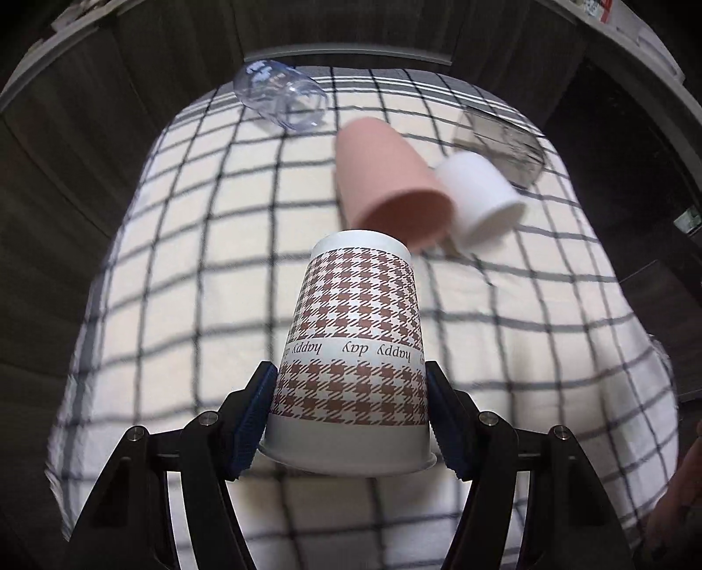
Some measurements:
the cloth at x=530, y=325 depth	184 millimeters.
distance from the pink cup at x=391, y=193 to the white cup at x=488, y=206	69 millimeters.
